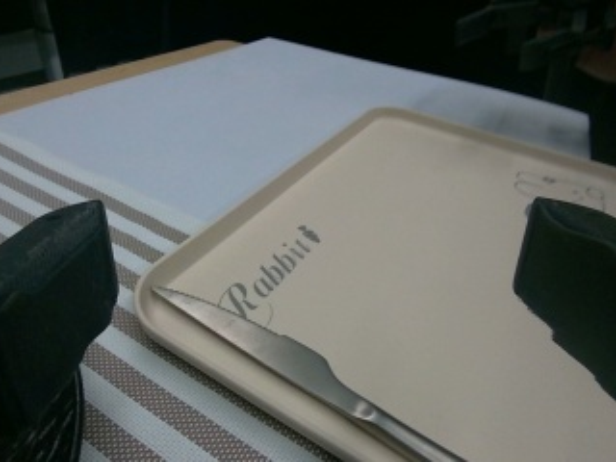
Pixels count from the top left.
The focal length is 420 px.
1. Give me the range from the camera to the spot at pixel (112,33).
1774 mm
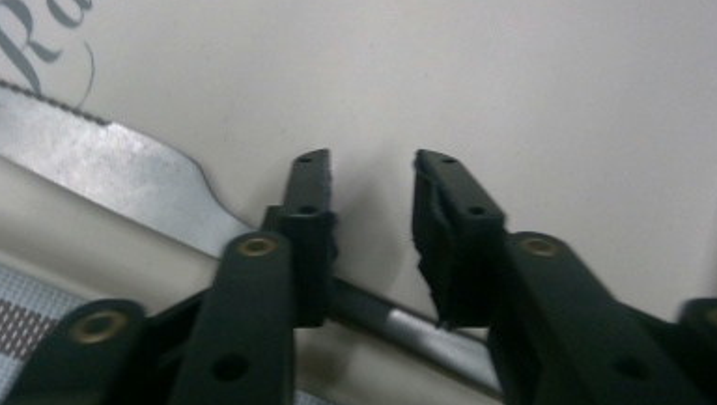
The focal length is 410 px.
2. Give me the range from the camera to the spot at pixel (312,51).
121 mm
